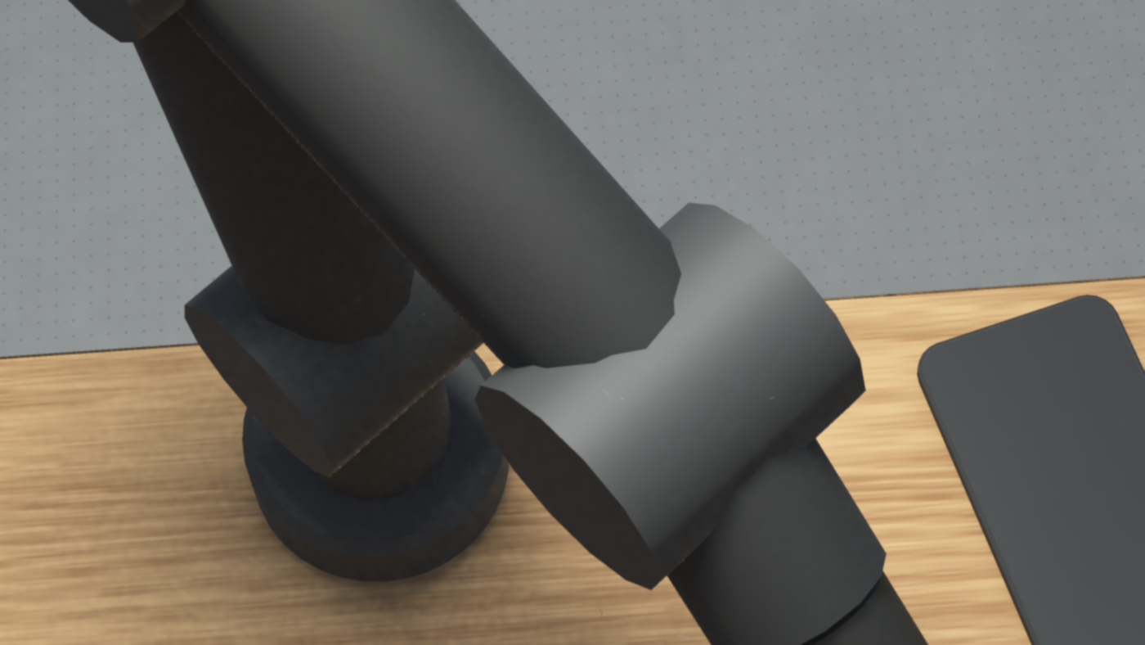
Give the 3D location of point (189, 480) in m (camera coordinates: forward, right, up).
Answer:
(1.030, -0.139, -0.057)

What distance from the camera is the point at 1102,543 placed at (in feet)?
3.30

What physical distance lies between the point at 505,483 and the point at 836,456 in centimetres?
12.1

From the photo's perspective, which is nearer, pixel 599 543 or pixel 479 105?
pixel 479 105

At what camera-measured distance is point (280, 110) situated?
71.7 centimetres

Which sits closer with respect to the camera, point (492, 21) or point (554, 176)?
point (554, 176)

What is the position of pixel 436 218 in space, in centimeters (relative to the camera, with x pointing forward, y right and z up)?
(71.8, -3.4, 2.6)

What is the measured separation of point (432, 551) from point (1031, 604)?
0.21m

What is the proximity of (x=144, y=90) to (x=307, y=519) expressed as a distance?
101.7 cm

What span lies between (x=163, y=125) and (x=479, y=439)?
99.5 cm

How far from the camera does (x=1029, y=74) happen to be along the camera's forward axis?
1.95 m

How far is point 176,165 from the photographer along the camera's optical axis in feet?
6.34

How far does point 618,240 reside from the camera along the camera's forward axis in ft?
2.39

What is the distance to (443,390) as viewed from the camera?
967mm

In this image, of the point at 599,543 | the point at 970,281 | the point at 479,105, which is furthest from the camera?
the point at 970,281

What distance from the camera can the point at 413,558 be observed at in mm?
993

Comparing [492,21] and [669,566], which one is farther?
[492,21]

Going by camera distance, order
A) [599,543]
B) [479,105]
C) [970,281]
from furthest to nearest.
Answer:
1. [970,281]
2. [599,543]
3. [479,105]

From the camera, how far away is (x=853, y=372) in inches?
29.54

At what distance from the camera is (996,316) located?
1050 mm

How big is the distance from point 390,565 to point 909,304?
21.8cm

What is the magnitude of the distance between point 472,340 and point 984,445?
0.717 feet

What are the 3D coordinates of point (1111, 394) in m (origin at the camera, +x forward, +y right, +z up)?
(1.028, 0.195, -0.026)
